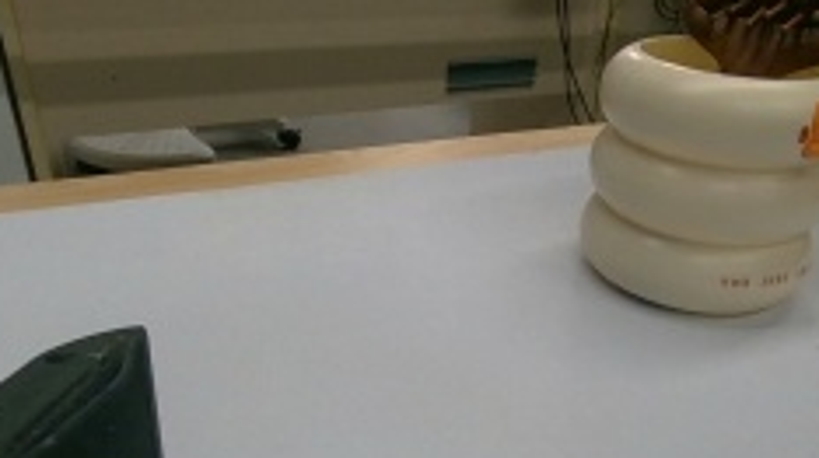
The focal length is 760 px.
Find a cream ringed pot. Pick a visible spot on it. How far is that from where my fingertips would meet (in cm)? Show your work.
Where the fingertips would meet: at (503, 358), depth ≈ 11.4 cm
Cream ringed pot: at (719, 141), depth ≈ 28.2 cm
Ahead = object depth − fingertip depth = 28.2 − 11.4 = 16.8 cm
Right of the fingertips ≈ 9.5 cm
Down from the fingertips ≈ -6.9 cm
Distance = √(ahead² + right² + down²) = √(16.8² + 9.5² + (-6.9)²) = 20.5 cm
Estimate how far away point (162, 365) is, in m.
0.28
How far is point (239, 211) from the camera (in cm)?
39.6
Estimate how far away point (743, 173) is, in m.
0.29
